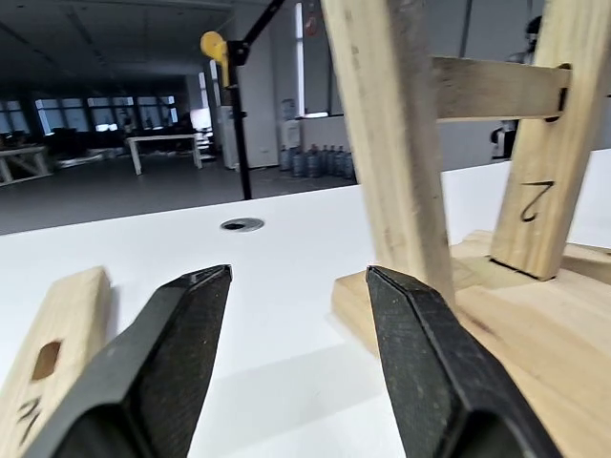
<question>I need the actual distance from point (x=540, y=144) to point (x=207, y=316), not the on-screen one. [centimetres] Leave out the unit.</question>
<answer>21.1</answer>
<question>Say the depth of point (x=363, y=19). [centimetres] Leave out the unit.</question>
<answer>10.5</answer>
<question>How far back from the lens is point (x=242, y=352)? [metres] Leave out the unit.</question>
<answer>0.174</answer>
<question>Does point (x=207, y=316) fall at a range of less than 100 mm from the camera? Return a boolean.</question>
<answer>True</answer>
